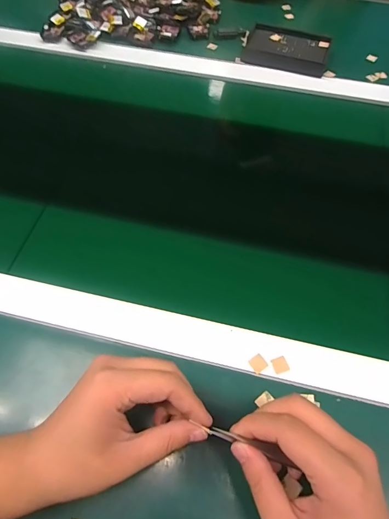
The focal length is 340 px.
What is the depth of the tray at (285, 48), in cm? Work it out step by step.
Opposite edges: (246, 42), (327, 59)
Physical span ≈ 14.0 cm
Apparent span = √((327 − 246)² + (59 − 42)²) = 83 px
Distance = focal length × physical span ÷ apparent span = 340 × 14.0 ÷ 83 = 57.3 cm
